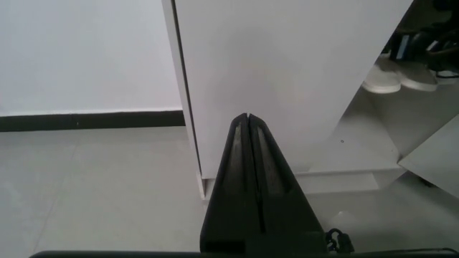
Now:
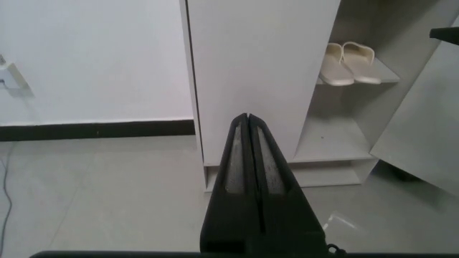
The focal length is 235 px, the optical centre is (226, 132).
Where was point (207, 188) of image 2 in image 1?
[205, 197]
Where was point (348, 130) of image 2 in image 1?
[375, 133]
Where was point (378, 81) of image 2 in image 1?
[432, 88]
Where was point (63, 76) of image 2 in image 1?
[22, 60]
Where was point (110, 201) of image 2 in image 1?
[95, 209]
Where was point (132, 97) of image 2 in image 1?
[113, 85]
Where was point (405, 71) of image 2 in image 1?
out of view
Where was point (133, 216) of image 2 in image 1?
[120, 227]
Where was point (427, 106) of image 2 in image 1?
out of view
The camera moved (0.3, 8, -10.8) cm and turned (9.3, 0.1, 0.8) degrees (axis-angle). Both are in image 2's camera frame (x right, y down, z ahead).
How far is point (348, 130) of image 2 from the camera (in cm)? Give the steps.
Same point in image 1: (375, 133)
Lens distortion: small
Corrected for the turn = (375, 133) rotated by (-9.3, -0.1, -0.8) degrees = (377, 169)
Disparity in y = 169 - 130 = 39 px
Pixels from centre = 169 - 132 = 37 px
Depth = (focal length × move down - pixels from centre × move ahead) / disparity = (235 × 8 - 37 × (-10.8)) / 39 = (1880 - (-399.6)) / 39 = 2279.6 / 39 = 58.5 cm
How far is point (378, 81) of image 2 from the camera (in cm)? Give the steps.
Same point in image 1: (432, 88)
Lens distortion: too large to triangulate
Depth by eye ≈ 42.6 cm
